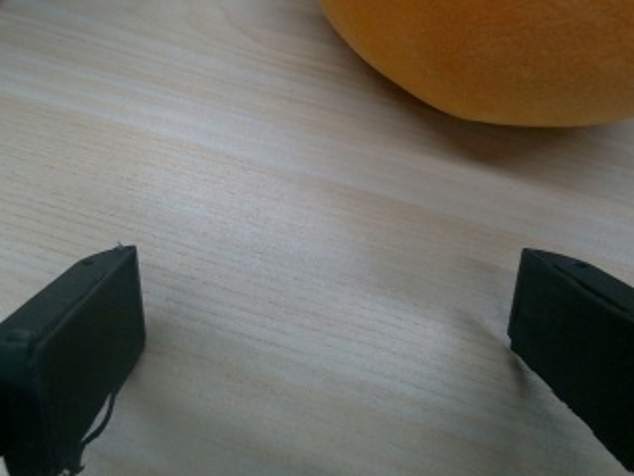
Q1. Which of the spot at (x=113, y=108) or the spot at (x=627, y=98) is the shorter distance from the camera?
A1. spot at (x=627, y=98)

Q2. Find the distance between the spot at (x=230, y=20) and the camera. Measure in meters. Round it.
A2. 0.16

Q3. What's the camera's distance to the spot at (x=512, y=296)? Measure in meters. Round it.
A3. 0.11

